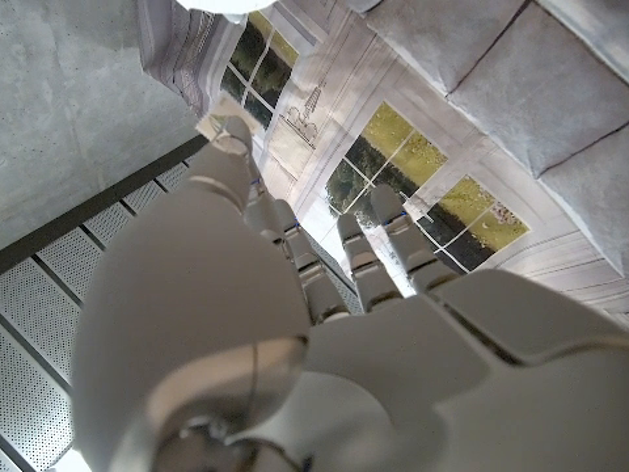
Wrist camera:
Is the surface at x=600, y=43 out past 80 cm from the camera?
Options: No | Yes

No

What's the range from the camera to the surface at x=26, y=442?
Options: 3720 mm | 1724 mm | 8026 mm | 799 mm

799 mm

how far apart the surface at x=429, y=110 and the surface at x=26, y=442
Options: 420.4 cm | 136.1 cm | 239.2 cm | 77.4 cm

136.1 cm

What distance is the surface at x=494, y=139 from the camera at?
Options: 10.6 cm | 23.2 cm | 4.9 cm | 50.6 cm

50.6 cm

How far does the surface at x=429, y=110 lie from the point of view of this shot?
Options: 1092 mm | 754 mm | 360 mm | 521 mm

521 mm

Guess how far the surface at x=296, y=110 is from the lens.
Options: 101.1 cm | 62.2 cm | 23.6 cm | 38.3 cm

62.2 cm

